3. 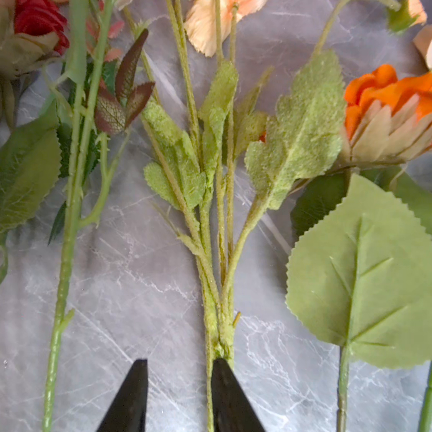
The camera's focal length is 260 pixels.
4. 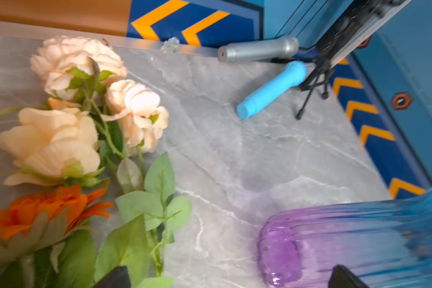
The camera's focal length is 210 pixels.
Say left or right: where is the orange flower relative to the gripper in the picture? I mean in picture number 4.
left

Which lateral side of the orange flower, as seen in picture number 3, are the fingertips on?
left

